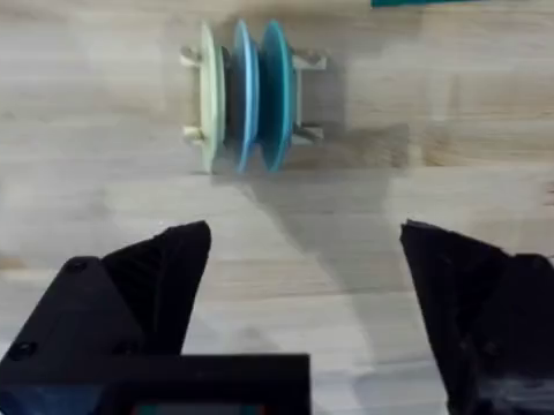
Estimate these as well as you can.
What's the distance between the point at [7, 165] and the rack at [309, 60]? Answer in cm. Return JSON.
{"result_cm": 28.8}
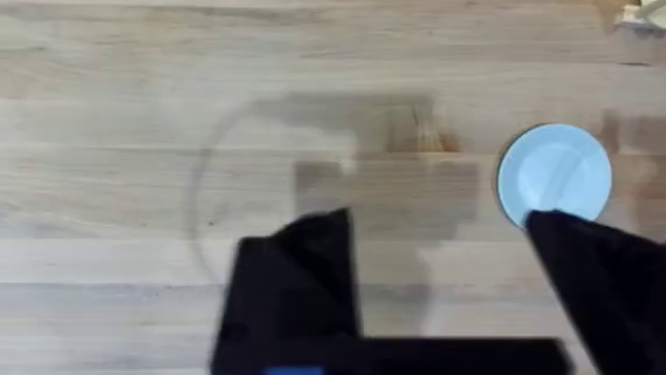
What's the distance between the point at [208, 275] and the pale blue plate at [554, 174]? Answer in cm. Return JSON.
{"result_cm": 36.8}
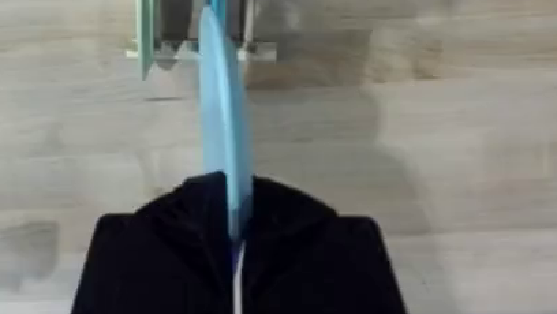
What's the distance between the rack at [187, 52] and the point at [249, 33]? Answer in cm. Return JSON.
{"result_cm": 5.4}
